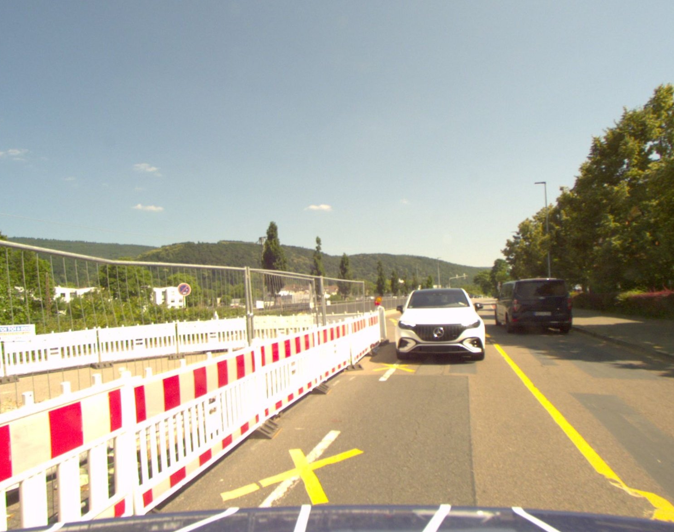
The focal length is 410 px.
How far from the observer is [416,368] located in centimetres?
926

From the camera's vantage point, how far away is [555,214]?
1389 inches

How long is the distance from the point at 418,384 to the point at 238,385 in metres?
4.10

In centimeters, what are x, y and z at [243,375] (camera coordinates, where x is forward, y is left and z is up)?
(432, 104, -120)

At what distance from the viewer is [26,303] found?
622 inches

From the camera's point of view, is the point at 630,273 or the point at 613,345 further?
the point at 630,273

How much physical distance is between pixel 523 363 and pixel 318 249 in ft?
72.5

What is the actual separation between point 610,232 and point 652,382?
16.5m

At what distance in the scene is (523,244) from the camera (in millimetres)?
49823

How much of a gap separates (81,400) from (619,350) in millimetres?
12970

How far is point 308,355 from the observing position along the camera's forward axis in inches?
258

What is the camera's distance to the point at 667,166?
14.9 m

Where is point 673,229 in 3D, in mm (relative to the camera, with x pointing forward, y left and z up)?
(14556, -10930, 1108)

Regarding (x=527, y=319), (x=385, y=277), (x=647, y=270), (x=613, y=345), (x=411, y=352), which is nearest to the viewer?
(x=411, y=352)

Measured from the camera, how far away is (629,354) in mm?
10696

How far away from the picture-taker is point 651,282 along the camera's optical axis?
75.2ft

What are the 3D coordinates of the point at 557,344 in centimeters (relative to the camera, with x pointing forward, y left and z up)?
(1250, -641, -237)

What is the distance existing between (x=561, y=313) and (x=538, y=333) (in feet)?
8.10

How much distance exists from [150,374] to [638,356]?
12.0 meters

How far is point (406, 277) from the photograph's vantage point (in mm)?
64057

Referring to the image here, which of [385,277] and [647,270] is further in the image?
[385,277]

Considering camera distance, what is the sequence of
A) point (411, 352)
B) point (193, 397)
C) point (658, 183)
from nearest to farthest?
point (193, 397)
point (411, 352)
point (658, 183)

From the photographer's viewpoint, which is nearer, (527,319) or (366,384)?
(366,384)
